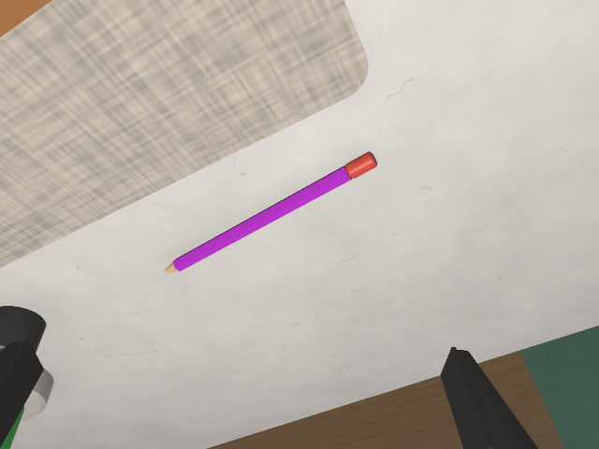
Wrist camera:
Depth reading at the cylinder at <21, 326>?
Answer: Somewhere near 10.5 inches.
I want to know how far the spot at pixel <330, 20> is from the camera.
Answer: The camera is 6.1 inches from the spot at pixel <330, 20>.
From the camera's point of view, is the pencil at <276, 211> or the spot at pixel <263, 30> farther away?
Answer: Probably the pencil at <276, 211>.
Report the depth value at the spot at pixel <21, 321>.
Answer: Approximately 10.5 inches.
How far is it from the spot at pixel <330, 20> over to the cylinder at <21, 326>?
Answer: Roughly 10.2 inches in a straight line.
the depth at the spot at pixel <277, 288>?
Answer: Somewhere near 11.0 inches.
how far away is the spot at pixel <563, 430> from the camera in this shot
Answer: 47.9 inches.
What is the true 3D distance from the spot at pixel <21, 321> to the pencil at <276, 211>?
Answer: That's roughly 7.3 inches.
